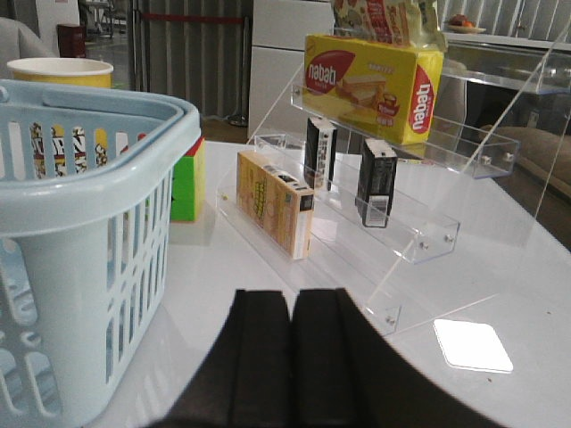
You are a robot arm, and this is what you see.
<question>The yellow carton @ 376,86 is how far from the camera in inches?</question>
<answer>About 18.4 inches.</answer>
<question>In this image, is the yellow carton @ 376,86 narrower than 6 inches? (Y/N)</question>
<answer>Y.</answer>
